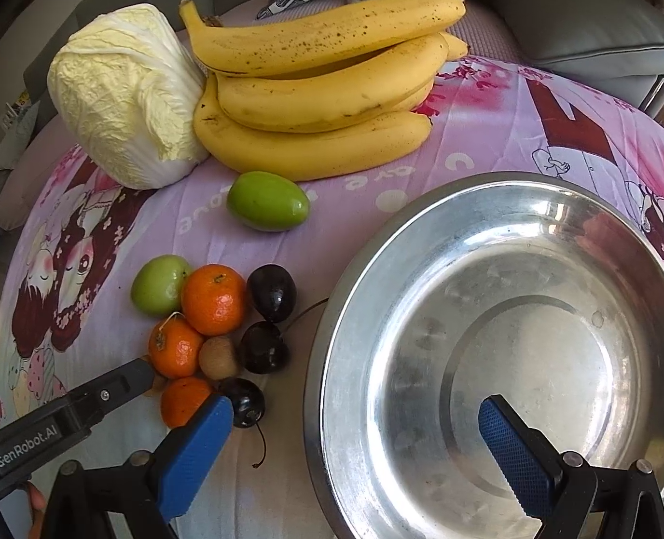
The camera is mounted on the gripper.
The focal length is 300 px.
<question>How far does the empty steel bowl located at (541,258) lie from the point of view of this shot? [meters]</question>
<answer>0.146</answer>
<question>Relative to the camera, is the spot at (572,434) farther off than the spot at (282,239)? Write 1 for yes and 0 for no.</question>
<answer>0</answer>
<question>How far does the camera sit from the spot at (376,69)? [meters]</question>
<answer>0.153</answer>
